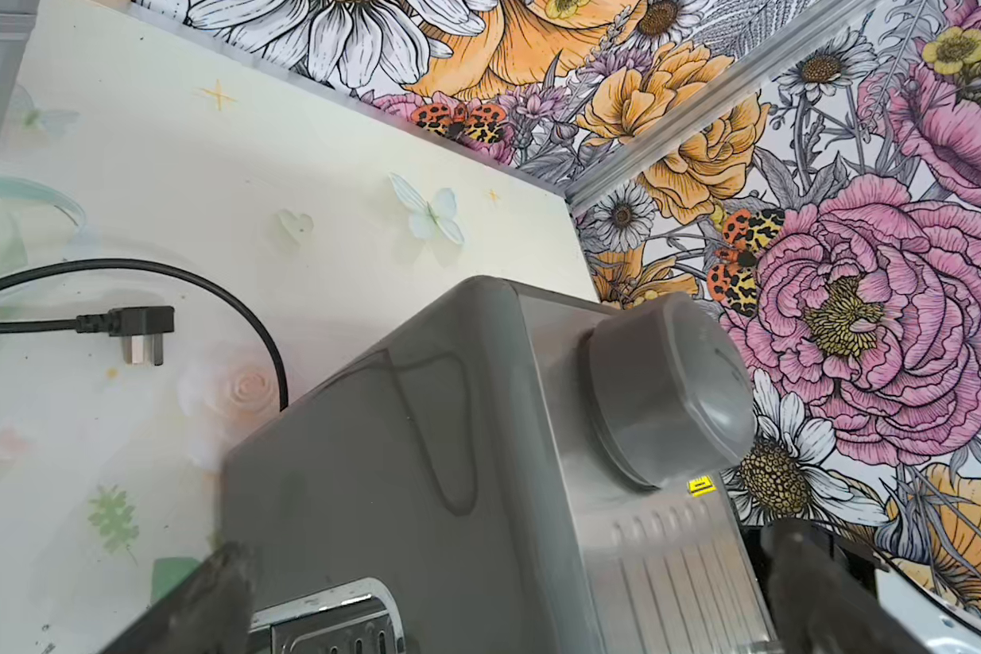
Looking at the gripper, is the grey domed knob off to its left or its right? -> right
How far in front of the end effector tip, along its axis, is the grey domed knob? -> 114 millimetres
